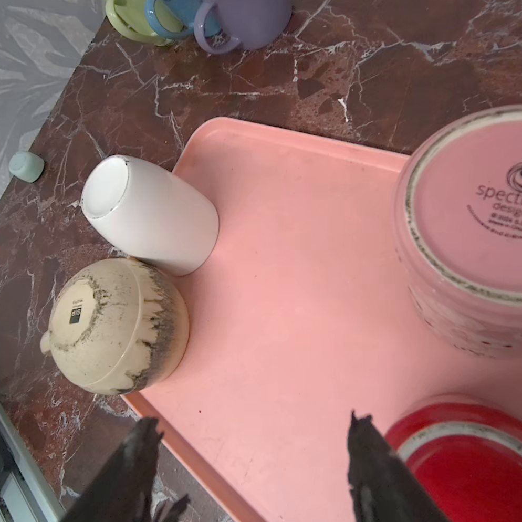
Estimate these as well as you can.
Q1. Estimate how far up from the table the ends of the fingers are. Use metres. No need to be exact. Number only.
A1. 0.17

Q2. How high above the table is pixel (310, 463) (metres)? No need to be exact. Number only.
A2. 0.00

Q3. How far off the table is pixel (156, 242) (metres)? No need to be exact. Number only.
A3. 0.06

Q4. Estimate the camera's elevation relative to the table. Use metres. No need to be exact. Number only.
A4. 0.27

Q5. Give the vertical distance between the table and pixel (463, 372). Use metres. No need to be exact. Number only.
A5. 0.00

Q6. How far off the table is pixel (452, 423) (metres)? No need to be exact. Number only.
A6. 0.09

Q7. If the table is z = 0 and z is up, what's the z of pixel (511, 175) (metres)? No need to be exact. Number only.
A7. 0.12

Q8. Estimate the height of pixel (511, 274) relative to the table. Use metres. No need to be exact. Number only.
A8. 0.12

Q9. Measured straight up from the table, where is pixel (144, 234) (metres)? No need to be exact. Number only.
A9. 0.07

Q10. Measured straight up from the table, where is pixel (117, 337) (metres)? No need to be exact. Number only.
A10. 0.08

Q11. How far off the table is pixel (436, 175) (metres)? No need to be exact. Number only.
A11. 0.12

